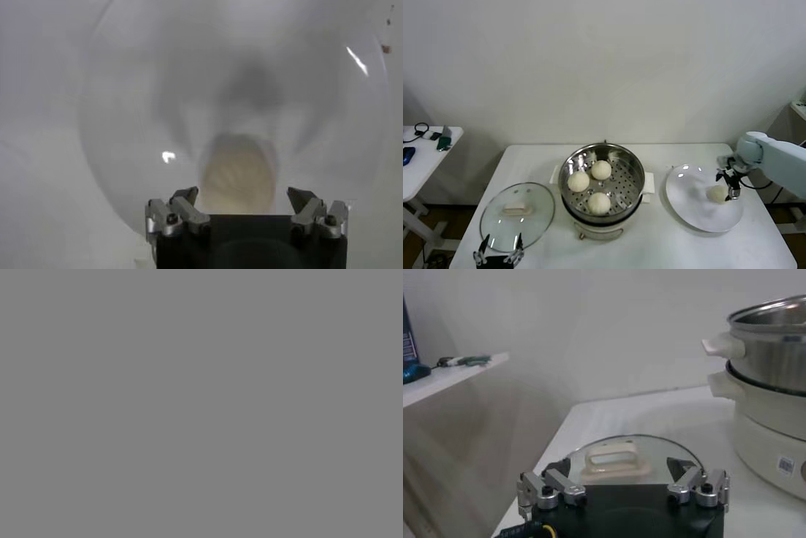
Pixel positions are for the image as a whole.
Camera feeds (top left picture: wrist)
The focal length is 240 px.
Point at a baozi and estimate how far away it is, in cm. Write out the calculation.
Location: (238, 171)
Opposite edges: (203, 173), (276, 173)
Span in pixels = 276 - 203 = 73 px
True span ≈ 8.1 cm
Depth = focal length · true span / span in pixels = 240 · 8.1 / 73 = 26.6 cm
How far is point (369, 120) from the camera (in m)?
0.253
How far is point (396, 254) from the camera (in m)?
0.306
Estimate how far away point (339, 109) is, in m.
0.258
